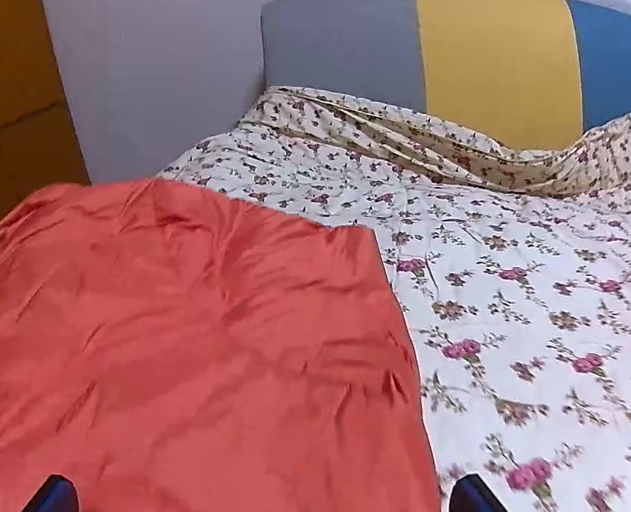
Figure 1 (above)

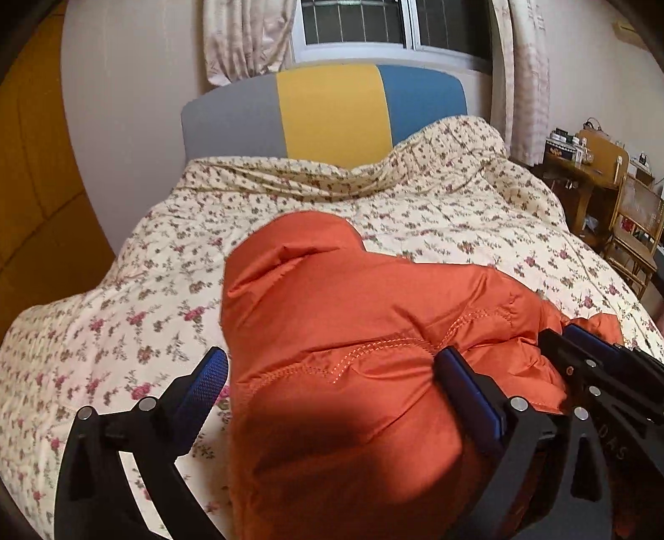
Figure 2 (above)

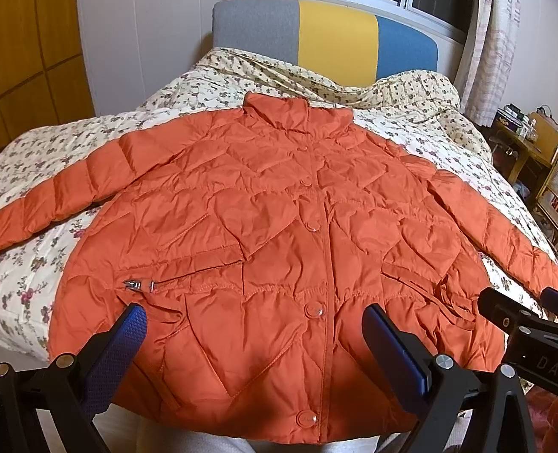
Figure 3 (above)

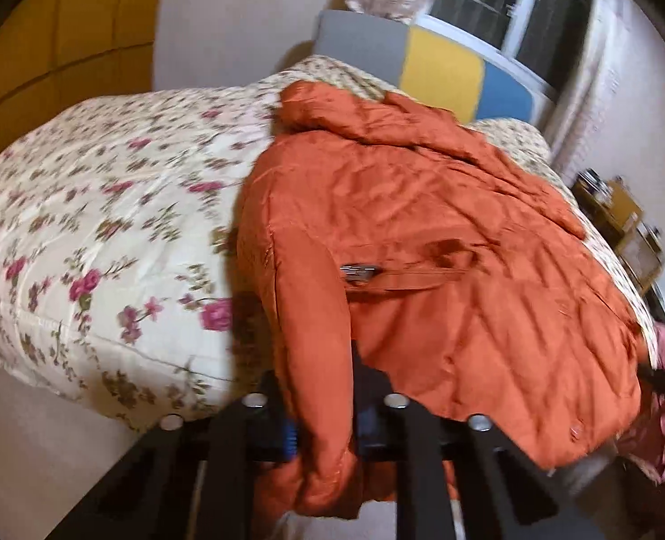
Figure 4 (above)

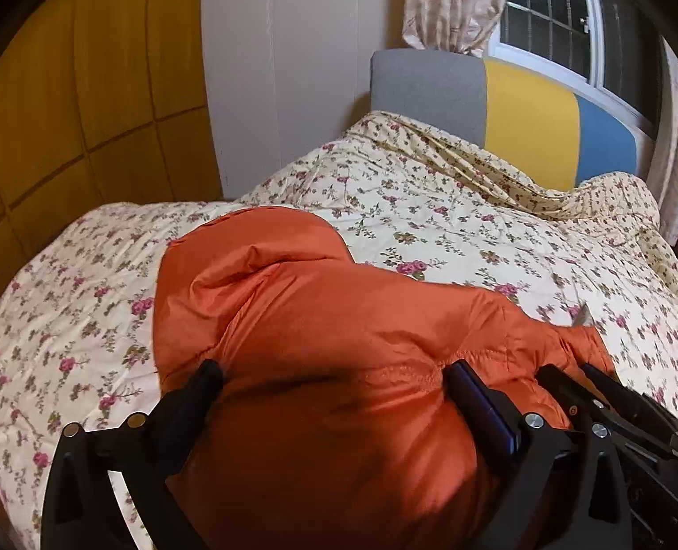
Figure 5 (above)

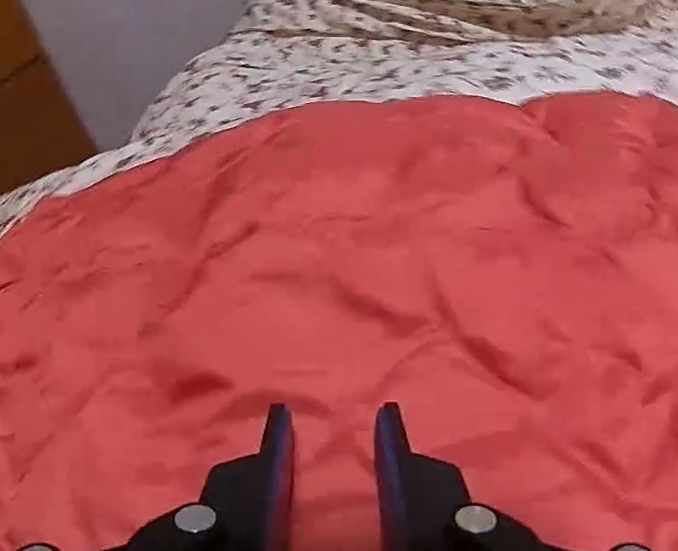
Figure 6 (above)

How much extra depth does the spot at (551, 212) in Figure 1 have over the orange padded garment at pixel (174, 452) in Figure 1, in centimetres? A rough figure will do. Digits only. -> 51
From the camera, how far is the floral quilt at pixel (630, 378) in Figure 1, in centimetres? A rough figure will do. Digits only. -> 26
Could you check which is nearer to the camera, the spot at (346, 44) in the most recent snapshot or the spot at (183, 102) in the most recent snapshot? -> spot at (183, 102) in the most recent snapshot
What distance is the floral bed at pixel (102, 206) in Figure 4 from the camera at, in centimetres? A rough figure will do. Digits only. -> 16
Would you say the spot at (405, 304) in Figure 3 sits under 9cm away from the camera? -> No.
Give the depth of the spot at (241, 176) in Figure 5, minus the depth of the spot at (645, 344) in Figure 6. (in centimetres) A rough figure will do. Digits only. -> 128
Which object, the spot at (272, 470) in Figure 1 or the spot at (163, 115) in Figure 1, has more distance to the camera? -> spot at (163, 115) in Figure 1
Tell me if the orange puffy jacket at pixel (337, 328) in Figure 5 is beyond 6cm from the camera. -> Yes.
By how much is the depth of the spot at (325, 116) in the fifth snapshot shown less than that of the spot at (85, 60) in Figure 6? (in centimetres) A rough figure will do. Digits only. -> 42
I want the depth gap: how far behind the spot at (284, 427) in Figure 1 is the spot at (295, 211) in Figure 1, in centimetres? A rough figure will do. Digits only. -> 52
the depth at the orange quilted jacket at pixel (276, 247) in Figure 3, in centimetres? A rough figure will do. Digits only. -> 26
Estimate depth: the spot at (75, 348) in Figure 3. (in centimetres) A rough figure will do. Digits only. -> 16
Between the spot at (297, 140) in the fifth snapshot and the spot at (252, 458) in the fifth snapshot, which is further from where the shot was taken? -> spot at (297, 140) in the fifth snapshot
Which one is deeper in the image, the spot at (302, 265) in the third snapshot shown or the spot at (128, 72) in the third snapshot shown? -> spot at (128, 72) in the third snapshot shown
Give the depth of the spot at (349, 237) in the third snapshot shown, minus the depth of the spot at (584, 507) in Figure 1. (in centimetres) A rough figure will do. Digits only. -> 10
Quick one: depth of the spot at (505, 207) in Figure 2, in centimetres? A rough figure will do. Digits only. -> 54
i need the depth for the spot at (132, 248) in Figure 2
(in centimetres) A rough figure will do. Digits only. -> 48
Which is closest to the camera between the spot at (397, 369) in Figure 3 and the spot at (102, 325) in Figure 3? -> spot at (397, 369) in Figure 3
